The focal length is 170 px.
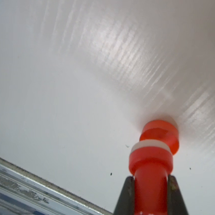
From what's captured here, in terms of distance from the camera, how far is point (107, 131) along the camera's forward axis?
12.3cm

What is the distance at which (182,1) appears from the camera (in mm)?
65

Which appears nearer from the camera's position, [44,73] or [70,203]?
[44,73]

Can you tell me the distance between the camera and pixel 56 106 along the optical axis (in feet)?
0.410

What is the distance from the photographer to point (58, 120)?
13.3 cm

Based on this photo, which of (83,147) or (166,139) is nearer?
(166,139)

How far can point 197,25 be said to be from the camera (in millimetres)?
67

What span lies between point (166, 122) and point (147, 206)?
44 mm

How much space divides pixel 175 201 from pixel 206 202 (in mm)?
91

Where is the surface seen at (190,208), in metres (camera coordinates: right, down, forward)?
(0.075, 0.085, 0.147)

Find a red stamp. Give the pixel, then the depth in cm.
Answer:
[151, 161], 9.0 cm

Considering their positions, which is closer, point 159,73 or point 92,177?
point 159,73

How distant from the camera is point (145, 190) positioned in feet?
0.275

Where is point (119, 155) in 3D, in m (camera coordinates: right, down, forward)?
(0.010, 0.034, 0.135)

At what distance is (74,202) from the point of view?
0.193m

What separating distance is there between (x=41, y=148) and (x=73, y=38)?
97mm

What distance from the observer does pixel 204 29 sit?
0.221 ft

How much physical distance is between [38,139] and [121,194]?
91mm

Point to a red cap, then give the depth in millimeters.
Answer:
(163, 137), 101 millimeters
